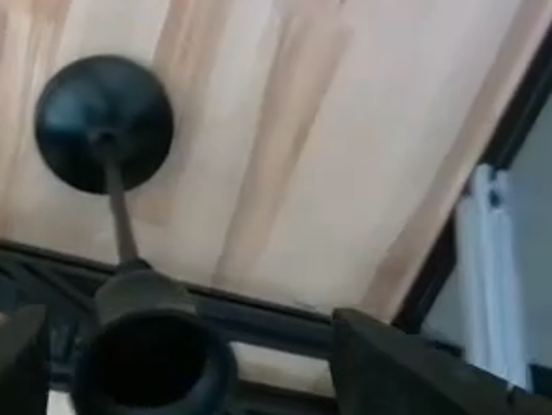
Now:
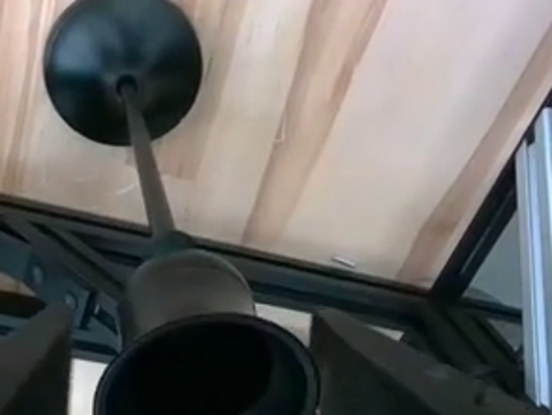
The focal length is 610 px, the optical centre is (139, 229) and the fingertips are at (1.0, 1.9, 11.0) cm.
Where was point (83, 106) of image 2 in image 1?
[68, 159]
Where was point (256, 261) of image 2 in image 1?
[224, 301]
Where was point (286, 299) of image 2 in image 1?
[253, 336]
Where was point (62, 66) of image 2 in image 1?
[51, 124]
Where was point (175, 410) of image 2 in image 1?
[129, 394]
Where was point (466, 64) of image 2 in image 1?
[408, 126]
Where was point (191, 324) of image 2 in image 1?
[144, 317]
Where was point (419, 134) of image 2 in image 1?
[369, 188]
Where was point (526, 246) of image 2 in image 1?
[466, 291]
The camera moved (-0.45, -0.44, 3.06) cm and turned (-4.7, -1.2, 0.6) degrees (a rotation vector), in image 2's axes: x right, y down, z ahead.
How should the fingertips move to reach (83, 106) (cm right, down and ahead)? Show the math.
Match in image 1: (68, 159)
Lens distortion: small
With the camera's turn undone = (68, 159) rotated by (4.7, 1.2, -0.6) degrees = (79, 109)
Parallax in x = 79 - 83 = -4 px, too small to triangulate
Estimated depth: about 26.8 cm
Right of the camera = (x - centre x) * depth / focal length = (83 - 139) * 26.8 / 610 = -2.5 cm
Down from the camera = (y - centre y) * depth / focal length = (106 - 229) * 26.8 / 610 = -5.4 cm
Offset = (right, down, depth) - fingertips = (-2.5, -5.4, 26.8) - (1.0, 1.9, 11.0) = (-3.5, -7.3, 15.8) cm
Would the fingertips close on that exact spot? no
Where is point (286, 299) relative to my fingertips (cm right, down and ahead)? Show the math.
Match in image 1: (253, 336)
Lens distortion: small
With the camera's turn undone = (253, 336) rotated by (4.7, 1.2, -0.6) degrees = (266, 284)
Parallax in x = 266 - 286 = -20 px
Pixels from centre = 266 - 139 = 127 px
Depth = (focal length * move right - pixels from centre * move ahead) / parallax = (610 * (-0.45) - 127 * 3.06) / (-20) = (-274.5 - 388.62) / (-20) = -663.12 / (-20) = 33.2 cm
Right of the camera = (x - centre x) * depth / focal length = (286 - 139) * 33.2 / 610 = 8.0 cm
Down from the camera = (y - centre y) * depth / focal length = (299 - 229) * 33.2 / 610 = 3.8 cm
Offset = (right, down, depth) - fingertips = (8.0, 3.8, 33.2) - (1.0, 1.9, 11.0) = (7.0, 1.9, 22.2) cm
Would the fingertips close on that exact spot? no
